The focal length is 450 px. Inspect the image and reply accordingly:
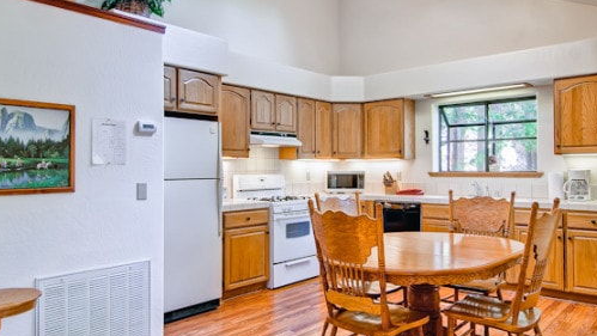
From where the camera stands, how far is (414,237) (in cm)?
311

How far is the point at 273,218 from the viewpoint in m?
4.50

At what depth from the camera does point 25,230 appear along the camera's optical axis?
2.51m

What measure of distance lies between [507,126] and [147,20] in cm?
391

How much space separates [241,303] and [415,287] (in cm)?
193

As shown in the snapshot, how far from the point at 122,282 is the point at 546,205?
3.63 metres

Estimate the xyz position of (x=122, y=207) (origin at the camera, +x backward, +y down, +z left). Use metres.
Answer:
(-2.94, 0.25, 1.14)

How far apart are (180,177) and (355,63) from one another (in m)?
3.40

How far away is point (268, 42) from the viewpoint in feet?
17.6

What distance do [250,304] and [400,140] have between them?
2.63 meters

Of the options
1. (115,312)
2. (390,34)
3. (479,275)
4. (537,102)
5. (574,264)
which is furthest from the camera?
(390,34)

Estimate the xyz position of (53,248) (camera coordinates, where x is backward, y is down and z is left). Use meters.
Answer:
(-2.61, 0.46, 1.40)

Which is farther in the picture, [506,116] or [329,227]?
[506,116]

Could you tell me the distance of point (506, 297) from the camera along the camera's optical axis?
4.24 m

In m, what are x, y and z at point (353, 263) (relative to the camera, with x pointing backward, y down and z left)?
(-2.18, 0.46, -0.27)

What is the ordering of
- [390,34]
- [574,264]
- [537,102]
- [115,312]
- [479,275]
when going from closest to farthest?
[479,275]
[115,312]
[574,264]
[537,102]
[390,34]

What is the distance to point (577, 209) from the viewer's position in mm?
3925

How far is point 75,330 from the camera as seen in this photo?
267 cm

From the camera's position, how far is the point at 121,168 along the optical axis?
2.93 m

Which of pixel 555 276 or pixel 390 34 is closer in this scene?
pixel 555 276

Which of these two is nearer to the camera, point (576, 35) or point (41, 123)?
point (41, 123)

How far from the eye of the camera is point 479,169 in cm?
520

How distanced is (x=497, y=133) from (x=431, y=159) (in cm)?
80
